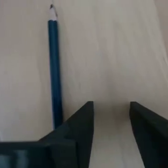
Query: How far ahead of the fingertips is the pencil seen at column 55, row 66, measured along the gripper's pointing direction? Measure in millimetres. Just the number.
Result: 12
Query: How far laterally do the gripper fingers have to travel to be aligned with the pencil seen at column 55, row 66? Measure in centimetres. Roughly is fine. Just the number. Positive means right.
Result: -4
